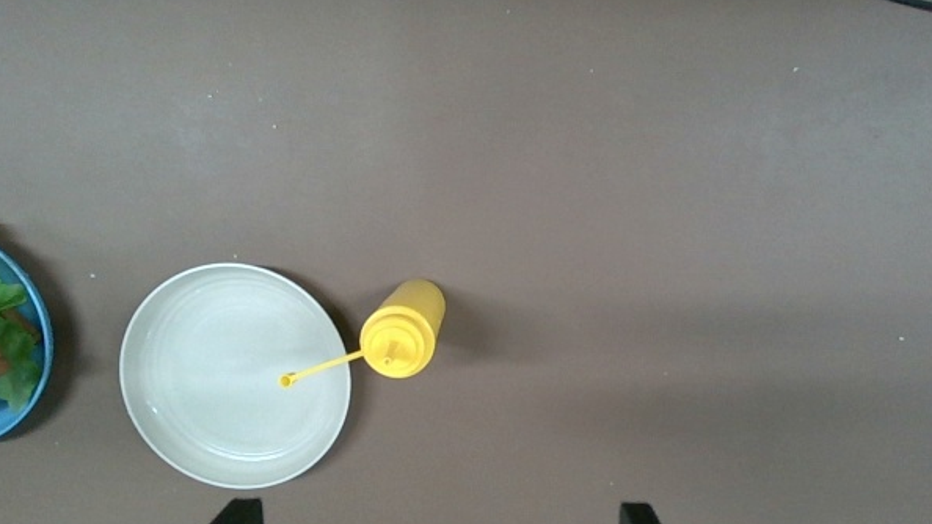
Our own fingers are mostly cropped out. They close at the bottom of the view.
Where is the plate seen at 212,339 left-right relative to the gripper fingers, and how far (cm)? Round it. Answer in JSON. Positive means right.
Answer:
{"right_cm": -22}
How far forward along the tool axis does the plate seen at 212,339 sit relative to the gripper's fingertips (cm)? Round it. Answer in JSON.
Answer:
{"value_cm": 36}
